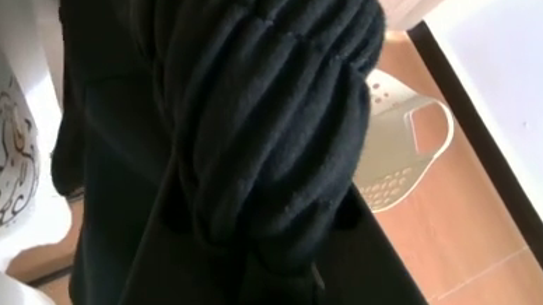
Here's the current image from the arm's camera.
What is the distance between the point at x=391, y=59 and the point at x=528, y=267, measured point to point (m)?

Approximately 0.784 meters.

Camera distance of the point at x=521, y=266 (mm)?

Approximately 1530 millimeters.

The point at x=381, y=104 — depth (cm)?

Approximately 127.2 centimeters.

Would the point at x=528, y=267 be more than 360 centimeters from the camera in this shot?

No.

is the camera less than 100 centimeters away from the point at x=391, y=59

No.

